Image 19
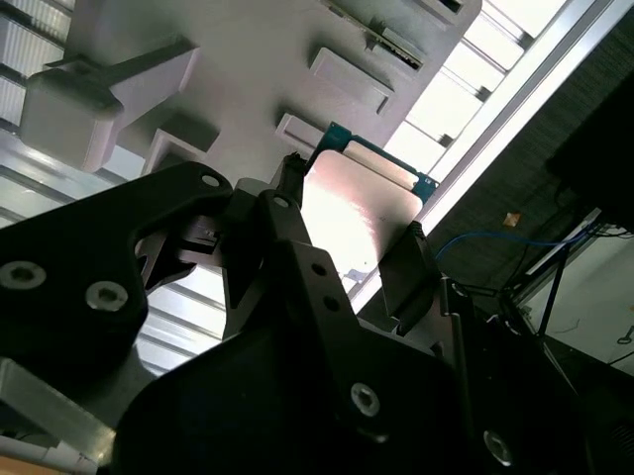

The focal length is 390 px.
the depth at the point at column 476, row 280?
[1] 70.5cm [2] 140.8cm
2

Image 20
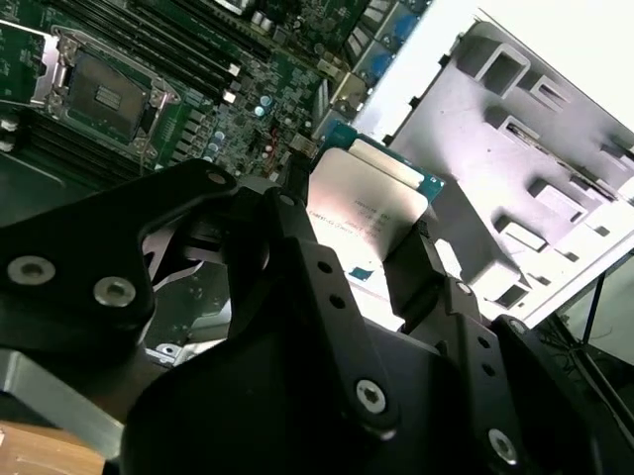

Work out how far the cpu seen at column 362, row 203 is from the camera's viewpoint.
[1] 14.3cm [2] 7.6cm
1

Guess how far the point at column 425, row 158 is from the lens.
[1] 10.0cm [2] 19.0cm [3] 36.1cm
3

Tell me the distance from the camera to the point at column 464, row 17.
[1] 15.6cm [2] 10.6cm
1

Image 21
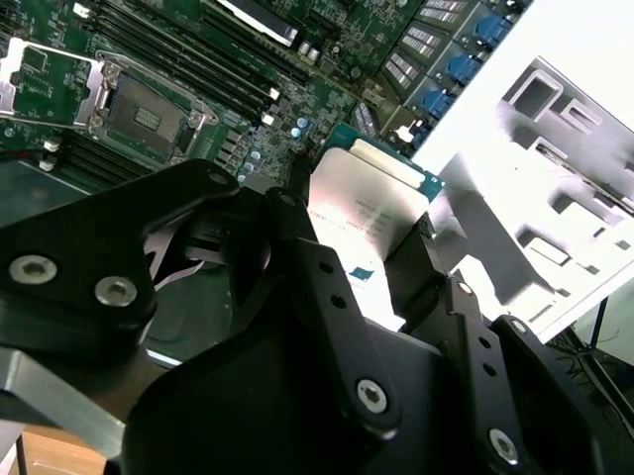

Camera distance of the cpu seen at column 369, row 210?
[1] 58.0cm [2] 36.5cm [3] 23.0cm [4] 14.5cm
4

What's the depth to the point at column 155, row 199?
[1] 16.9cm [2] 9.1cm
2

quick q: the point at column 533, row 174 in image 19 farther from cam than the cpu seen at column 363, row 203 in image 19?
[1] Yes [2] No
1

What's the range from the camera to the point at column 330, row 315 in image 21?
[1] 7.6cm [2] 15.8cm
1

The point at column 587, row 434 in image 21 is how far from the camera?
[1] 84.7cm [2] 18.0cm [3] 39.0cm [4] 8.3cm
4

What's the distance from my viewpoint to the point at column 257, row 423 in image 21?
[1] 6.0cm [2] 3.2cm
1

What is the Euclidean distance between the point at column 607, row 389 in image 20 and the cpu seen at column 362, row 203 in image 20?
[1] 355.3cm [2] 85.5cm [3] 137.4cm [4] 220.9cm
3

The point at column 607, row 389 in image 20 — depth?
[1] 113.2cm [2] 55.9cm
1

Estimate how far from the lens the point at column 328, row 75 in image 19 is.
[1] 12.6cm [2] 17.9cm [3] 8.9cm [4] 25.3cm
4

